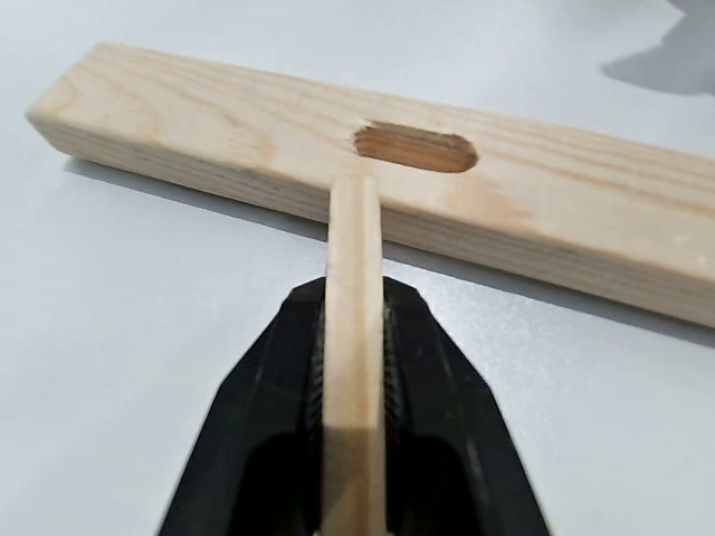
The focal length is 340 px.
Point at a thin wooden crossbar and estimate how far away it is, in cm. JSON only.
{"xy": [354, 256], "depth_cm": 7.6}
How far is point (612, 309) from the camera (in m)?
0.099
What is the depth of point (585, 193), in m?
0.090
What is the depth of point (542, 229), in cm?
8.5
